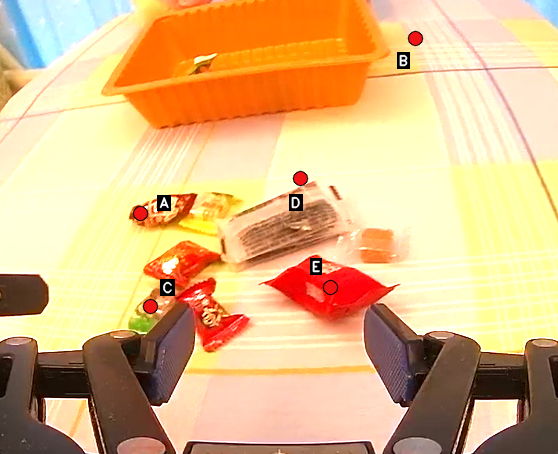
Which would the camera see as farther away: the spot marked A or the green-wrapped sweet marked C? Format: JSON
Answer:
{"result": "spot marked A"}
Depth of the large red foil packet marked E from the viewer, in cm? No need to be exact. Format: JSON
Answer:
{"result_cm": 25}
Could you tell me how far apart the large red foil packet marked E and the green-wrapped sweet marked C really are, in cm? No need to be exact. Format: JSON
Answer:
{"result_cm": 11}
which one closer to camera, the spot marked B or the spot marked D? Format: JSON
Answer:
{"result": "spot marked D"}
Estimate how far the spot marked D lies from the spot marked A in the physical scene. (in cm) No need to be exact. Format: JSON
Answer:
{"result_cm": 13}
